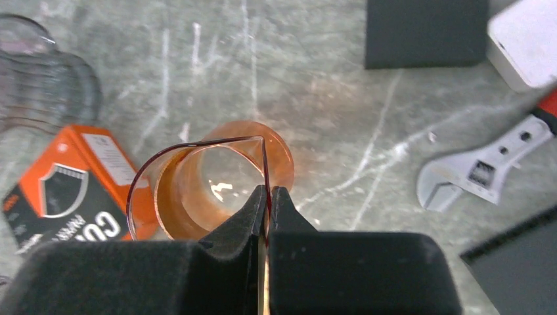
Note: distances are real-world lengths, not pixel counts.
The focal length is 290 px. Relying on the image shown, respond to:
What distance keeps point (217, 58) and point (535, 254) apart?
13.89 inches

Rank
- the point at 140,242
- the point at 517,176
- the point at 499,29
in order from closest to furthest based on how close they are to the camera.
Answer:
the point at 140,242, the point at 499,29, the point at 517,176

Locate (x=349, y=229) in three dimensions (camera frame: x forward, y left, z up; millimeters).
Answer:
(292, -67, -75)

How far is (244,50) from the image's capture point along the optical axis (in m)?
0.309

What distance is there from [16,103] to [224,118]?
196 mm

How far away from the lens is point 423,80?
0.272 meters

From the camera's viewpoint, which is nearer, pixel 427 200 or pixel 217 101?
pixel 427 200

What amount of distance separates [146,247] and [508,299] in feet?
1.033

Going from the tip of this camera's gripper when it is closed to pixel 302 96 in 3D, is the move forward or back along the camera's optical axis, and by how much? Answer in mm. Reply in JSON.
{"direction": "forward", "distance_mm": 148}

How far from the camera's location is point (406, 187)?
0.279 m

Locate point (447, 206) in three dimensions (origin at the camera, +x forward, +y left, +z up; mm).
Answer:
(271, -157, -48)

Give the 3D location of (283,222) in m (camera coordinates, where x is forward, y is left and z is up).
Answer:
(0.093, 0.000, -0.021)

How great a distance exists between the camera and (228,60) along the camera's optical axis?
0.314 m

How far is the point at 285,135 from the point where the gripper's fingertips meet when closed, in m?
0.159

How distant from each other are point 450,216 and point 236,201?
21.8cm

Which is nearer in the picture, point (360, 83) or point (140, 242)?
point (140, 242)

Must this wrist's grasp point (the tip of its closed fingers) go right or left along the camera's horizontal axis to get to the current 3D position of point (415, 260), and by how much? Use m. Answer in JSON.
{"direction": "right", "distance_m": 0.021}

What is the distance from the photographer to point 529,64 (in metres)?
0.234

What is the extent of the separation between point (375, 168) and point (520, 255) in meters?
0.138

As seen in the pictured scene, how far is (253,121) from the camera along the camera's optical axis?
31.0 centimetres

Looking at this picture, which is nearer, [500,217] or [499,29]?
[499,29]

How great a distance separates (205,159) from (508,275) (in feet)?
1.014

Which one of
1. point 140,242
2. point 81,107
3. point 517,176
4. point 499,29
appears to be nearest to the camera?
point 140,242

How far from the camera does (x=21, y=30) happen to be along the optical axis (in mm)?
302

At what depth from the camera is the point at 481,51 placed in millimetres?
238

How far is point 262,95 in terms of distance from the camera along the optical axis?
0.307 m

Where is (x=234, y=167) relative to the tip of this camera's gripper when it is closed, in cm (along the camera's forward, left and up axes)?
(16.9, 4.9, 0.7)
